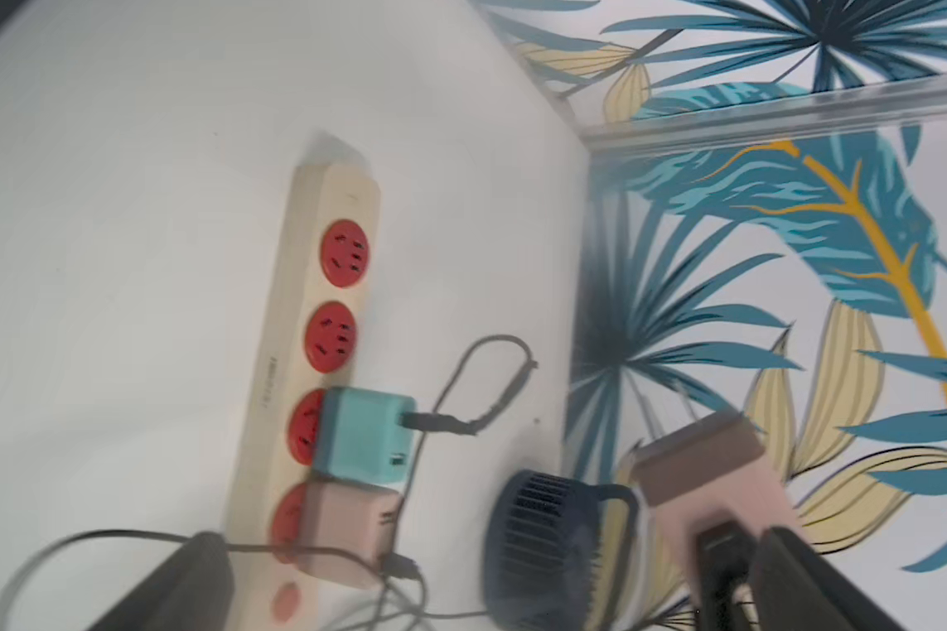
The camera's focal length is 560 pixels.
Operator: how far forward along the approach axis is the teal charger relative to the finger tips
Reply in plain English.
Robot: Measured along the approach axis, the fingertips are short of the teal charger by 14.5 centimeters.
